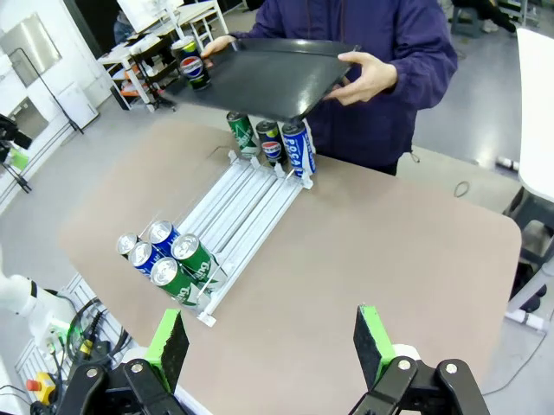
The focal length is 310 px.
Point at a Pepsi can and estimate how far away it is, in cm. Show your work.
Position in the image: (295, 133)
Opposite edges: (287, 152), (311, 146)
Apparent size = sqrt((311 - 287)**2 + (152 - 146)**2) = 25 px
True size ~ 5.2 cm
Depth = focal length * true size / apparent size = 310 * 5.2 / 25 = 64.5 cm
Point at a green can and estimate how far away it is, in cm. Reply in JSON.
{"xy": [168, 276], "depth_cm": 47.7}
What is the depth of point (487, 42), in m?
2.535
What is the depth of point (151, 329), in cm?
58.5
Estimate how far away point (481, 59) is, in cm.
236.0
